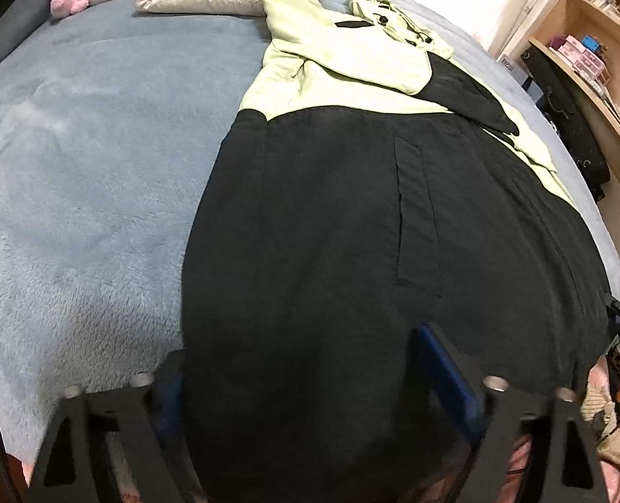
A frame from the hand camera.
Locate a large jacket and estimate the distance from the camera (meters).
Answer:
(341, 217), 0.136 metres
Not the pixel distance, the real one: how far is the spot at (479, 353) from the spot at (113, 129)? In meters, please.
Answer:
0.248
The spot at (419, 253) and the spot at (524, 246): distance? In meters, please.
Answer:
0.119
